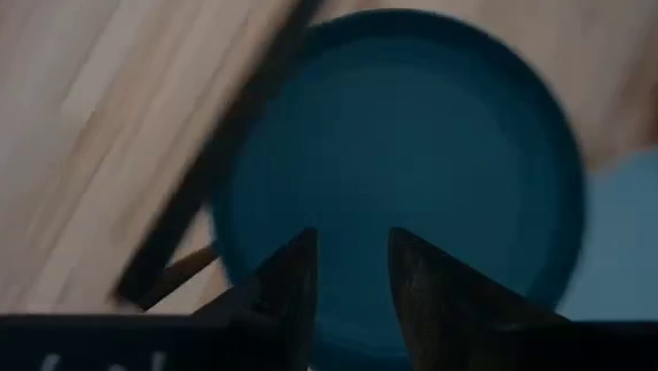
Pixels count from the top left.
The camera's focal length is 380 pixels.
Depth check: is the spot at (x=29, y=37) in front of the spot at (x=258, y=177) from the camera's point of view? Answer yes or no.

No.

